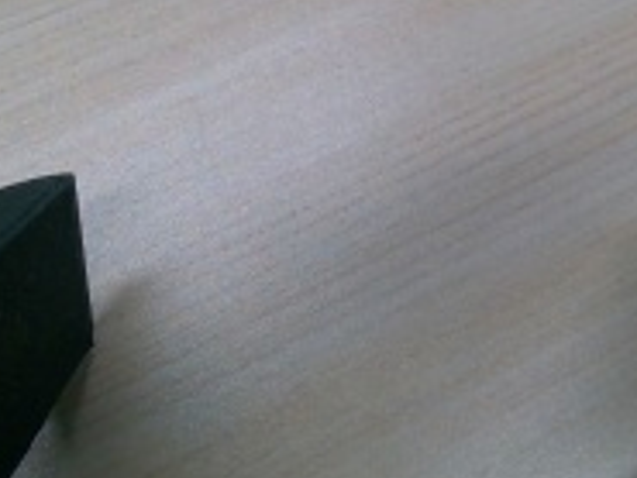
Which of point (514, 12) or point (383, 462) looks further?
point (514, 12)

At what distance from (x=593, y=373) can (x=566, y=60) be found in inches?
2.57

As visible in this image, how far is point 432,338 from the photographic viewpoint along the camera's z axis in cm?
13.0

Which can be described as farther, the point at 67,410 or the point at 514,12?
the point at 514,12

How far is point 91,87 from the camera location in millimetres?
152

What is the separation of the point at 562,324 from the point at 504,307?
0.41 inches

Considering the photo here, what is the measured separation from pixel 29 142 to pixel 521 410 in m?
0.104

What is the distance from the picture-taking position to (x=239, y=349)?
13.0 centimetres

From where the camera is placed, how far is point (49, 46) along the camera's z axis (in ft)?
0.512

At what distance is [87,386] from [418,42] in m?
0.092

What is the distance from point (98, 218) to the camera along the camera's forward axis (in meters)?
0.141

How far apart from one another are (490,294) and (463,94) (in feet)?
0.139

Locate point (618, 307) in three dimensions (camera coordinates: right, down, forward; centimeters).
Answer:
(5.3, 1.2, 13.2)

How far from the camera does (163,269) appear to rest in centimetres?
13.6

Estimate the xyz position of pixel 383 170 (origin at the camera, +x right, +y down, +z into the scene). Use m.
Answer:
(0.013, -0.013, 0.143)

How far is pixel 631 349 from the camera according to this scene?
129 mm

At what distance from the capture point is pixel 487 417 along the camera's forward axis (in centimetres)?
12.5

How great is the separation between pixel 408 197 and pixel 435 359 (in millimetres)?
31

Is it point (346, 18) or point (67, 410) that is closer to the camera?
point (67, 410)

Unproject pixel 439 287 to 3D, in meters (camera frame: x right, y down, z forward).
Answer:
(0.022, 0.008, 0.134)

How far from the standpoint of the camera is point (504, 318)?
0.432ft
